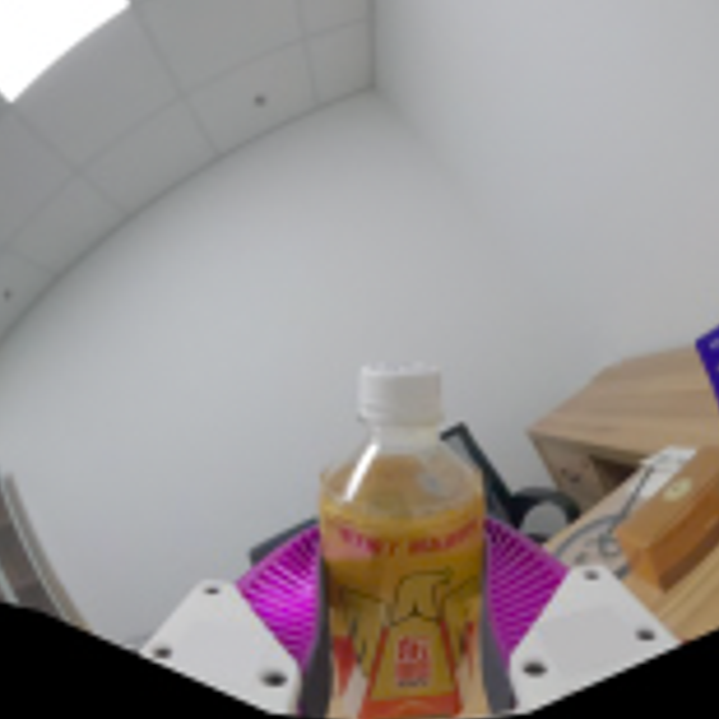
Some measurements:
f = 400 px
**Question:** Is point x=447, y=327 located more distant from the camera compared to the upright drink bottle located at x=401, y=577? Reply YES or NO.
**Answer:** YES.

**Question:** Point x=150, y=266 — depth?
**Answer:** 1.79 m.

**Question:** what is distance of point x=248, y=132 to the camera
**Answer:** 1.78 m.

